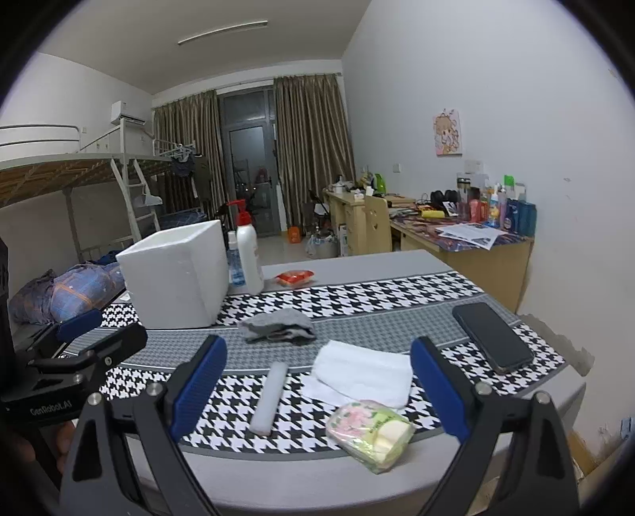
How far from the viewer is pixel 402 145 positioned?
1950 mm

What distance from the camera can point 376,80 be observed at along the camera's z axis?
2052 mm

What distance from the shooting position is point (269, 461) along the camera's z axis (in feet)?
0.573

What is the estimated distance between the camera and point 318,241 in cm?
272.4

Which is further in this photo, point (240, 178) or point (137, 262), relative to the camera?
point (240, 178)

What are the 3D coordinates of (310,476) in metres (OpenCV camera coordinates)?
(-0.007, 0.184, 0.160)

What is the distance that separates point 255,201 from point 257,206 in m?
0.097

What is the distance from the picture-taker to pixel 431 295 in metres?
0.443

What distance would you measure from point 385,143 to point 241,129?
2.583 m

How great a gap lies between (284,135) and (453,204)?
317.3 centimetres

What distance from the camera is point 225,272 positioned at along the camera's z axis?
0.512 meters

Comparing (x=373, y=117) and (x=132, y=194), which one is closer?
(x=132, y=194)

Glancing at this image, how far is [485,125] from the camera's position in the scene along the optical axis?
892 mm

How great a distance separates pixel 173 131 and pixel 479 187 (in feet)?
14.503

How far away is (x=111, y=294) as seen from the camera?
1.222 metres

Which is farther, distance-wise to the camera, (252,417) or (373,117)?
(373,117)

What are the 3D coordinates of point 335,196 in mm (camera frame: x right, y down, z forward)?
(190, -806, 2577)

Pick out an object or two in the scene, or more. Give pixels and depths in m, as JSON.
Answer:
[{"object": "white foam strip", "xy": [269, 397], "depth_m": 0.245}, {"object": "folded white towel", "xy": [363, 372], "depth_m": 0.264}, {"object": "white foam box", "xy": [177, 274], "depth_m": 0.356}, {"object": "table", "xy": [302, 476], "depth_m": 0.160}, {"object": "black phone", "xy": [492, 337], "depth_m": 0.276}, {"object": "crumpled grey cloth", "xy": [278, 326], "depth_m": 0.359}]
